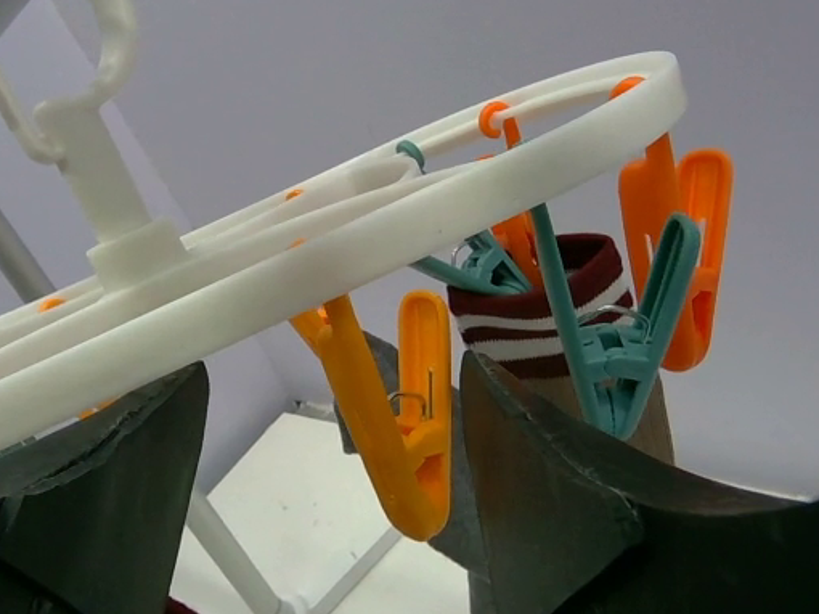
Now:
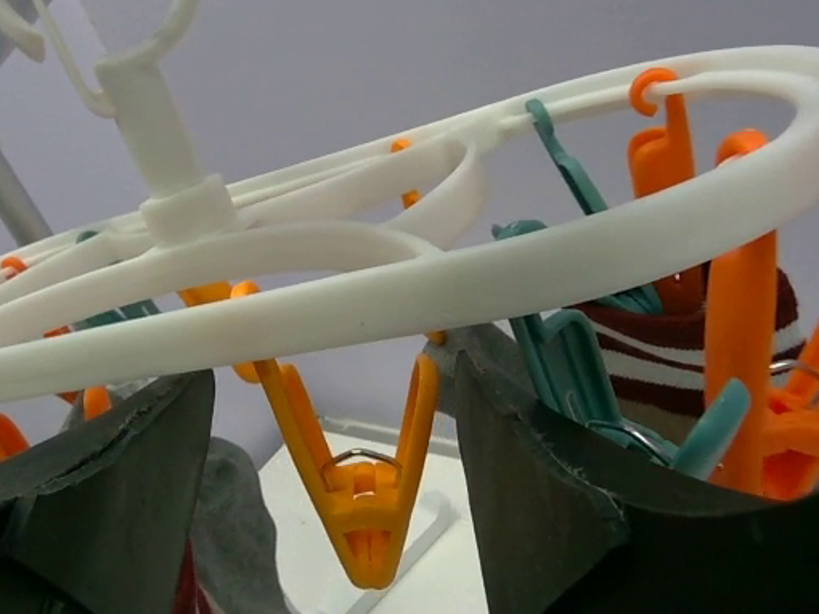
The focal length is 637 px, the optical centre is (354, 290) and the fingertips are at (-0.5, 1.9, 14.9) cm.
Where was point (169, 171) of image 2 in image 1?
[116, 212]
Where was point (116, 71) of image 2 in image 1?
[60, 114]
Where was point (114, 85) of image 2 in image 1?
[59, 128]
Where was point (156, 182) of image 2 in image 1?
[104, 224]
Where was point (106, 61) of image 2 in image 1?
[50, 104]
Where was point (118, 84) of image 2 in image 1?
[62, 126]
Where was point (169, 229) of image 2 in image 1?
[118, 272]
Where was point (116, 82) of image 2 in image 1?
[60, 125]
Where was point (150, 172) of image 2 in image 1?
[97, 215]
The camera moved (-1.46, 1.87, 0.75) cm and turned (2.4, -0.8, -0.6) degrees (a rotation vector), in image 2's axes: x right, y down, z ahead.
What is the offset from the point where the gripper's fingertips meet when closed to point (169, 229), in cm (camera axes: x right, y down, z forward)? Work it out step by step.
In image 1: (118, 272)
Lens distortion: small
Without the rotation = (118, 272) rotated by (-2.4, 0.8, 0.6) degrees = (128, 296)
Shift in y = 296 − 229 = 67 px
Pixels from centre = 296 − 290 = 6 px
Depth = (focal length × move down − pixels from centre × move ahead) / shift = (637 × 1.87 − 6 × 0.75) / 67 = (1191.19 − 4.5) / 67 = 1186.69 / 67 = 17.7 cm
Right of the camera = (x − centre x) × depth / focal length = (169 − 354) × 17.7 / 637 = -5.1 cm
Down from the camera = (y − centre y) × depth / focal length = (229 − 290) × 17.7 / 637 = -1.7 cm
From the fingertips = (right, down, depth) − fingertips = (-5.1, -1.7, 17.7) − (-0.5, 1.9, 14.9) = (-4.6, -3.6, 2.8) cm
Between the fingers? no
